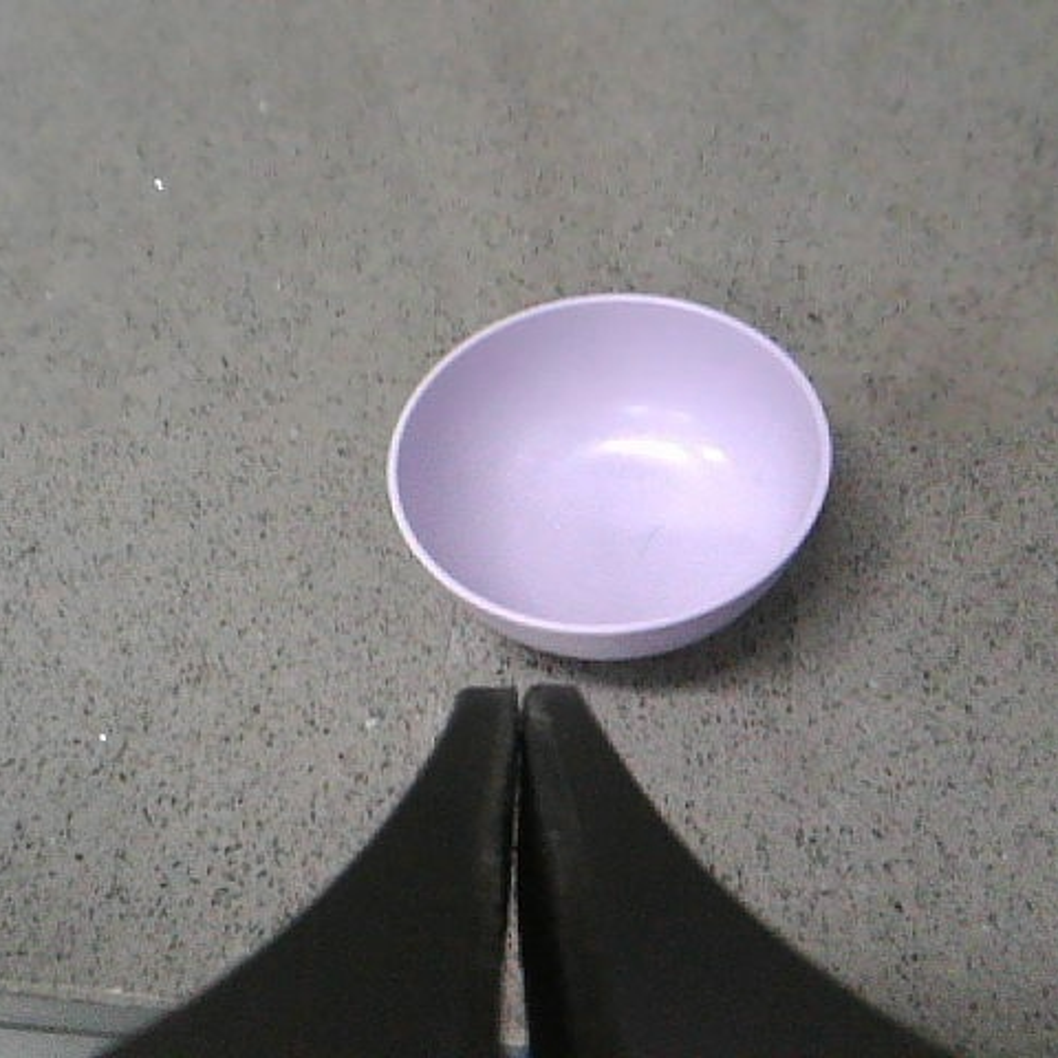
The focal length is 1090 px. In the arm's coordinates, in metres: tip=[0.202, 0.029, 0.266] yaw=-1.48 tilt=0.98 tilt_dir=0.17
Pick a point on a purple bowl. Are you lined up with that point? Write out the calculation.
Purple bowl: pixel (607, 470)
Where the gripper would land if lowered vertically: (595, 1056)
Error right in the picture ≈ 0.012 m
Error up in the picture ≈ 0.182 m
Picture right, in the arm's axes = (cos(yaw), sin(yaw)) = (cos(-1.48), sin(-1.48)) = (0.091, -0.996)
Picture up, in the arm's axes = (-sin(yaw), cos(yaw)) = (0.996, 0.091)
Move = error right · picture right + error up · picture up = 0.012 · (0.091, -0.996) + 0.182 · (0.996, 0.091) = (0.182, 0.005) m
Target = tip + move = (0.202, 0.029) + (0.182, 0.005) = (0.384, 0.034) m
Length of the move = √(0.182² + 0.005²) = 0.182 m
Lined up (within 0.02 m)? 0.182 ≥ 0.02, so no
